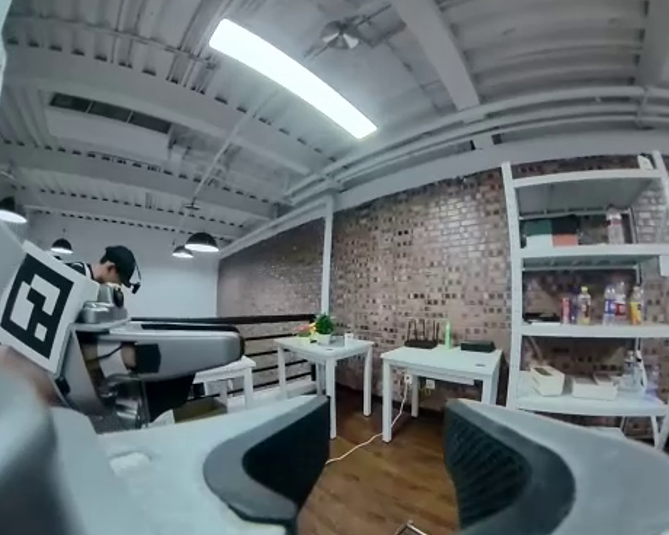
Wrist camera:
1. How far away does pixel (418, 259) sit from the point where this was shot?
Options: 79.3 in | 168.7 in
79.3 in
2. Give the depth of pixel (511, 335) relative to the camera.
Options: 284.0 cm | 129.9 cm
129.9 cm
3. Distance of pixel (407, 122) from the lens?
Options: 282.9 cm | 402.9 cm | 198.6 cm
198.6 cm
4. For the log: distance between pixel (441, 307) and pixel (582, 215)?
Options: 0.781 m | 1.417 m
1.417 m
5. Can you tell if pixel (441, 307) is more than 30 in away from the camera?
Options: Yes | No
Yes
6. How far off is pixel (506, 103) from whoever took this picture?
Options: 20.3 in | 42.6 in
42.6 in
